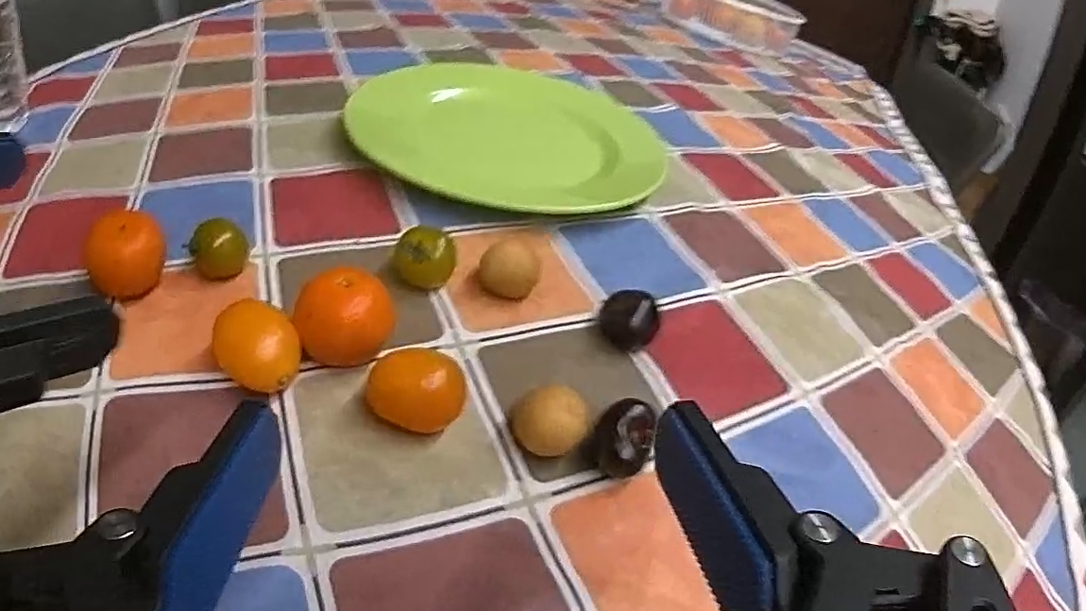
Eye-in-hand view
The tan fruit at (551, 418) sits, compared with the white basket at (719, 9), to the left in the photo.
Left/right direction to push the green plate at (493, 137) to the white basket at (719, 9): right.
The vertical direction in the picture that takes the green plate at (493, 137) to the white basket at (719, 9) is up.
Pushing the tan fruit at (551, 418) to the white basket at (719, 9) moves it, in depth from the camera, farther
